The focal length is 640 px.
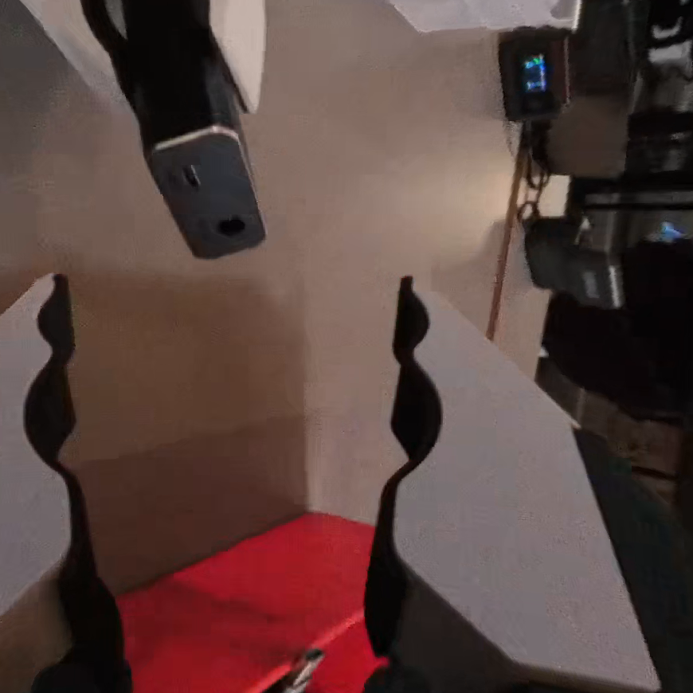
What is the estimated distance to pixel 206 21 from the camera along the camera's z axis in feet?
0.553

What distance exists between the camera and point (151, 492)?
309mm

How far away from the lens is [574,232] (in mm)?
698

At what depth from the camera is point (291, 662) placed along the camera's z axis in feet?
0.800

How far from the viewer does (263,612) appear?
0.936 feet

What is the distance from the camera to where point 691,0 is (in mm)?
2463

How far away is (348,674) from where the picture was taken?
0.380m
